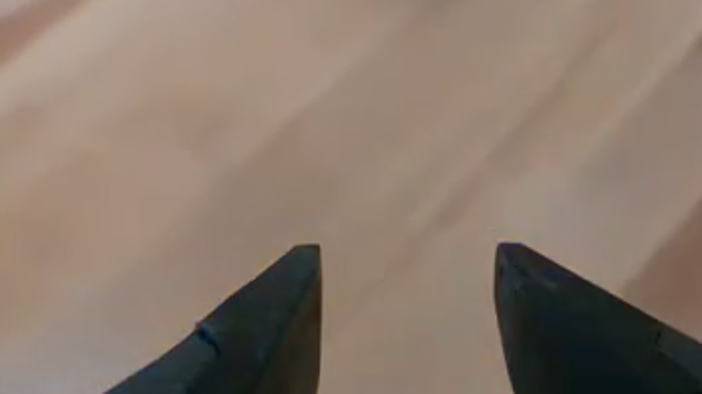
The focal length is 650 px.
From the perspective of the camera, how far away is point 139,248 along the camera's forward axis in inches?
9.32

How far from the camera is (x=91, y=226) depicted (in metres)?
0.236

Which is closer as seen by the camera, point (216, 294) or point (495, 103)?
point (216, 294)

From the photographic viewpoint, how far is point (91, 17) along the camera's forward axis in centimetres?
25.1

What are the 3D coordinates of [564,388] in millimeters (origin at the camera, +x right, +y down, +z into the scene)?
(26, 23, 79)

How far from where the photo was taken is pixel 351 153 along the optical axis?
25.0cm

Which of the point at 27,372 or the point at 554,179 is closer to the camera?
the point at 27,372

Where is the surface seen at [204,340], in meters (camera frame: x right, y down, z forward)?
(-0.016, 0.016, 0.073)

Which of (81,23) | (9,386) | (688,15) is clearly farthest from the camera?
(688,15)

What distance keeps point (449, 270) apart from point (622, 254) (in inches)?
2.72

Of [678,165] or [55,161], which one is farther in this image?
[678,165]

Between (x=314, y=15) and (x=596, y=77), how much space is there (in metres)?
0.118

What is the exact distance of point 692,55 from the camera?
0.272 m

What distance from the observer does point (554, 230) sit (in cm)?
25.2

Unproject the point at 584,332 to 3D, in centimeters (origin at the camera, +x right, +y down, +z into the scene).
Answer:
(2.6, 1.5, 7.4)

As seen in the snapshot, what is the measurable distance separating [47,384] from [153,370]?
185mm

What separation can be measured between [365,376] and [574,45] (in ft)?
0.518

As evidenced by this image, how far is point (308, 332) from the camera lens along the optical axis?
0.292 ft

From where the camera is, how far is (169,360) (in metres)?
0.069

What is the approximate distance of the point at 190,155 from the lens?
244 millimetres

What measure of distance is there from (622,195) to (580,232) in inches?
0.93

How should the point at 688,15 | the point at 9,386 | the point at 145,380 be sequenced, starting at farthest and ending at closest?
the point at 688,15, the point at 9,386, the point at 145,380
